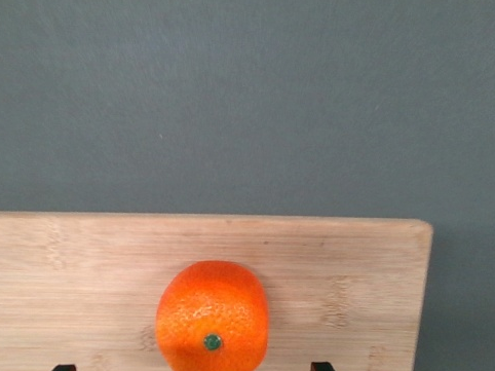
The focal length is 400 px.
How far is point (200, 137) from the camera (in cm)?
24.9
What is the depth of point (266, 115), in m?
0.246
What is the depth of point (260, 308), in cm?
22.0
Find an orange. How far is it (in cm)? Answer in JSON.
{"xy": [211, 323], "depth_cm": 20.8}
